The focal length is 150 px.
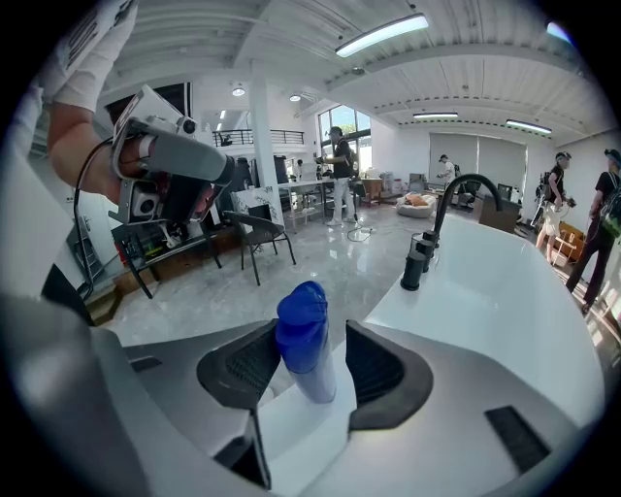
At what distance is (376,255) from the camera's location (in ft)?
5.301

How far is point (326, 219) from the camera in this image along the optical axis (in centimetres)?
302.6

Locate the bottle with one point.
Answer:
[314,375]

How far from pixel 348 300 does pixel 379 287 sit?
0.304m

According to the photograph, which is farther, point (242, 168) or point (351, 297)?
point (242, 168)

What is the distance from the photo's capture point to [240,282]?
1366mm

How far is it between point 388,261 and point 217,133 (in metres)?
8.936

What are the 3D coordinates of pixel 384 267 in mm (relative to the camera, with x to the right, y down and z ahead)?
(727, 197, 1403)

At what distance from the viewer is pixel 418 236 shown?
4.252 ft

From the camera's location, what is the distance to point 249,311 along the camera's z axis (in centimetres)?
104.8

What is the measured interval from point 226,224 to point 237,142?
691.5cm

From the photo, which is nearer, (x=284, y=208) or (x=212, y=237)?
(x=212, y=237)

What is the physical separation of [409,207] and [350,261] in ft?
7.642

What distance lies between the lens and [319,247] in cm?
193.1

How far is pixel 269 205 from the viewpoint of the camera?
71.68 inches

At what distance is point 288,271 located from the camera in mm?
1499

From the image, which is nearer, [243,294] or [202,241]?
[243,294]

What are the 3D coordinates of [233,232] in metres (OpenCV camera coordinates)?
(-1.200, -0.236, 2.038)
